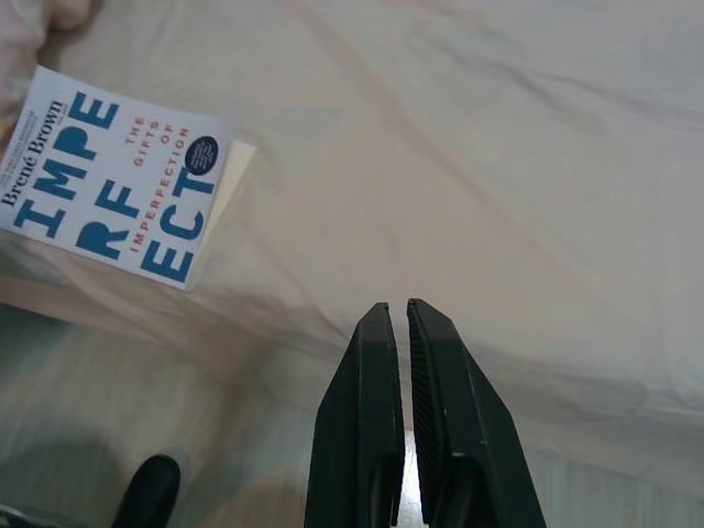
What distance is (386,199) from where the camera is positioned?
0.382 meters

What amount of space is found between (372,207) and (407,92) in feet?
0.415

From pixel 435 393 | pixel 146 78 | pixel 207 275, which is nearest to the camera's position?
pixel 435 393

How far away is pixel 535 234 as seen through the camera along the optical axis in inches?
14.51

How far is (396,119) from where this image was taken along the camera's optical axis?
0.412 meters

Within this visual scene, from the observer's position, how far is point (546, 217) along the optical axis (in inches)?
14.74

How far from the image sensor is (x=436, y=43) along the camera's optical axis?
447mm

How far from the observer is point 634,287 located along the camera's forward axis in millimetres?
351

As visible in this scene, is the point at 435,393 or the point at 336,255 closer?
the point at 435,393

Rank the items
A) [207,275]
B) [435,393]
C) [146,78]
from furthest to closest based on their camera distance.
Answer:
[146,78], [207,275], [435,393]

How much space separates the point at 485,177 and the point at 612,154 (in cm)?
11.9

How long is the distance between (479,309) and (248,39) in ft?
1.133

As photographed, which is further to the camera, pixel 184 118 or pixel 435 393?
pixel 184 118

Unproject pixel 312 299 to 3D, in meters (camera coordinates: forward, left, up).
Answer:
(0.352, 0.030, -0.034)

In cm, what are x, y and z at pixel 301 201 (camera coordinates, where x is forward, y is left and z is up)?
(38.0, 4.2, 4.7)

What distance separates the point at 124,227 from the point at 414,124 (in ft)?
0.863

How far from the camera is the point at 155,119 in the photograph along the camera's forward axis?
0.379 meters

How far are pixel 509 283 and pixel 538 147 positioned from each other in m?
0.134

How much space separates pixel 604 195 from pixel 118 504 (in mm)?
757

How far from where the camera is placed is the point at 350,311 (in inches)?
13.77

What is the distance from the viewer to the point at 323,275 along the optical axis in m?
0.358

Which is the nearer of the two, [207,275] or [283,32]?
[207,275]

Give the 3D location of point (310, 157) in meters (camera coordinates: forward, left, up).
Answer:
(0.397, 0.036, 0.088)
